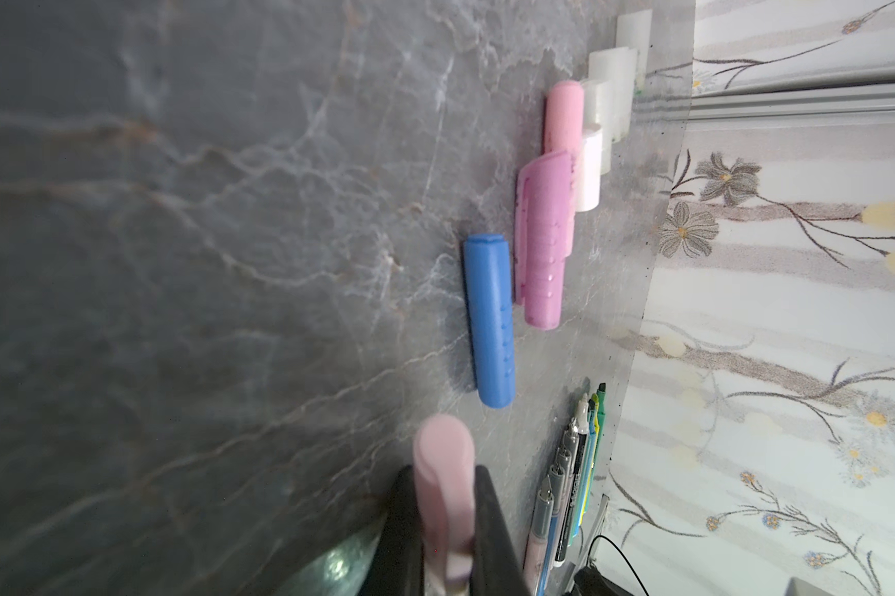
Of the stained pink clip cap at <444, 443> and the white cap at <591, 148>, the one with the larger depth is the white cap.
